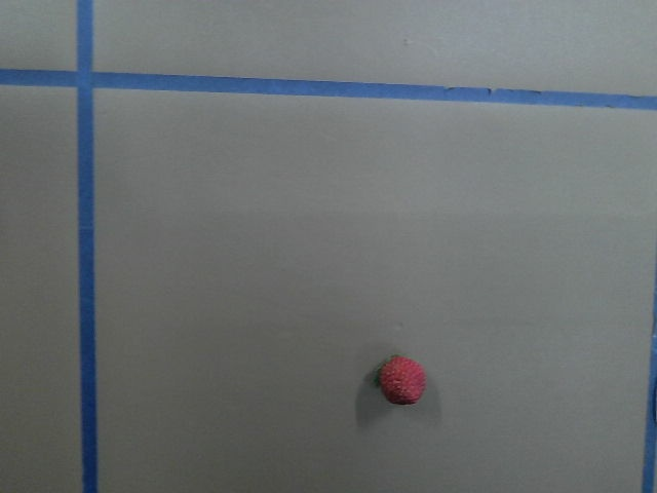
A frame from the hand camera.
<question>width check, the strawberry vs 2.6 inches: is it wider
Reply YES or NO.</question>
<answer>NO</answer>
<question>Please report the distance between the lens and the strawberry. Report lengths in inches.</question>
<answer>Approx. 12.0 inches</answer>
